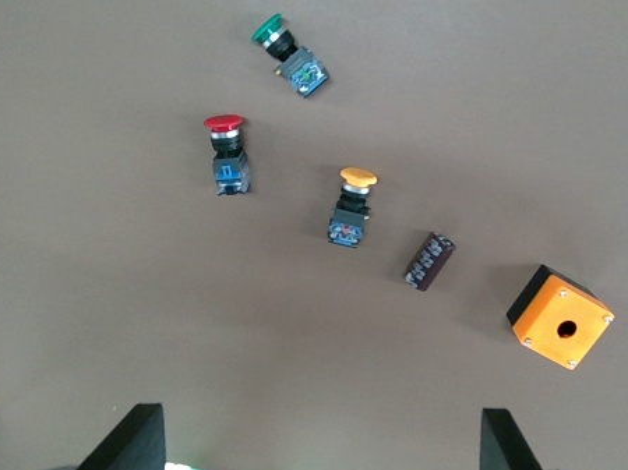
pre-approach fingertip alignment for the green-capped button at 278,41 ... 2.6 in left / 7.6 in up.
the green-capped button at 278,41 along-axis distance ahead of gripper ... 14.9 in.
